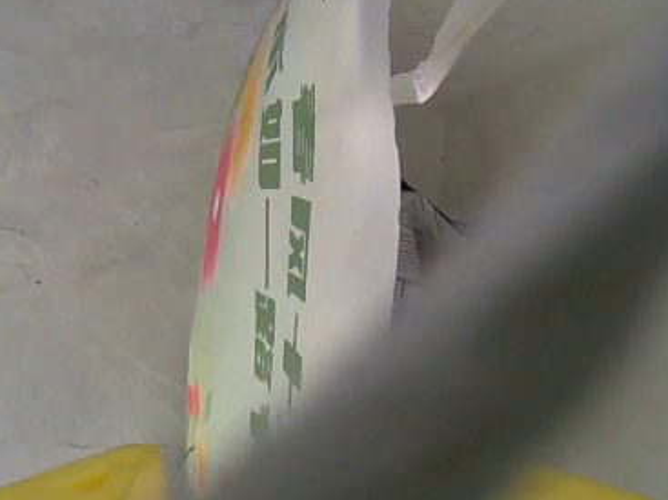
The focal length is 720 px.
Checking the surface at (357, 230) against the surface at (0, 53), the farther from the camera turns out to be the surface at (0, 53).
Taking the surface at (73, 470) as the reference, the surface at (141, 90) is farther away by 10.1 in.
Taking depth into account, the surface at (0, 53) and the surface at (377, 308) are 11.5 in apart.
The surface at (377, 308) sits 4.0 in from the camera.
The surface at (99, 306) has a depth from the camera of 13.1 in.
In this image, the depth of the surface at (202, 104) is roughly 13.7 in.
